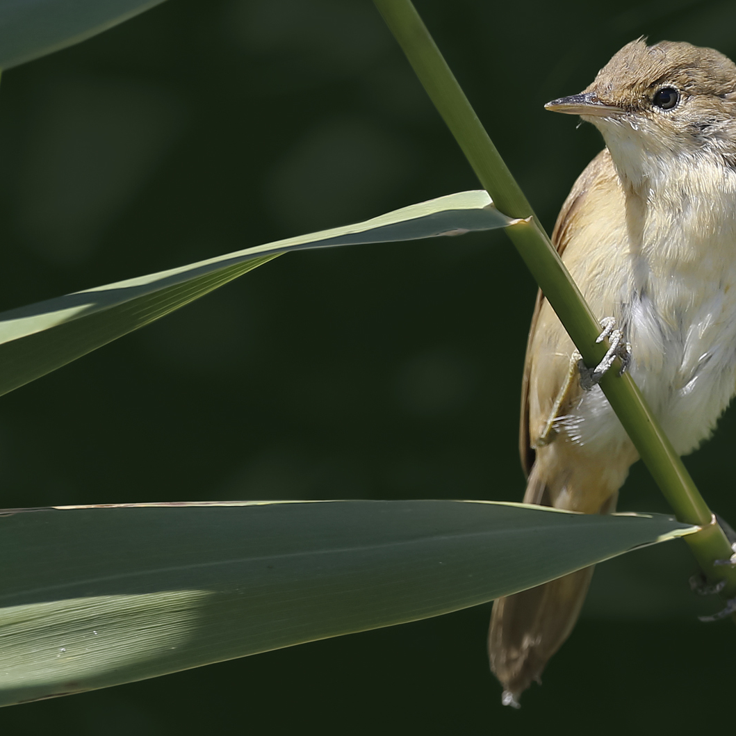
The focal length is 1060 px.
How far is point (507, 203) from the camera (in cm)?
12.4
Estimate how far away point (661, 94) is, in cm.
17.1
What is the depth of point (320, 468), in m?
0.256
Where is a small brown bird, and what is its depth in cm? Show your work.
Position in the image: (650, 290)
Endpoints: (516, 702), (714, 50)
Span in pixels = √((714 - 516)² + (702 - 50)²) = 681 px
True span ≈ 11.5 cm
Distance from the camera = focal length · true span / span in pixels = 1060 · 11.5 / 681 = 17.9 cm
